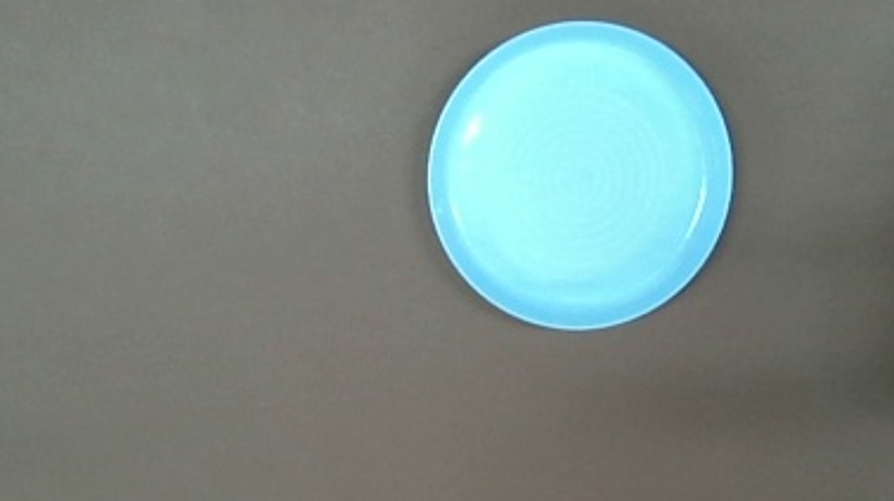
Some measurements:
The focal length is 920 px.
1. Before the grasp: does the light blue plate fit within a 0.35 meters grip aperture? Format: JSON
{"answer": true}
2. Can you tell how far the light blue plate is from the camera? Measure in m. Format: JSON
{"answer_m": 0.570}
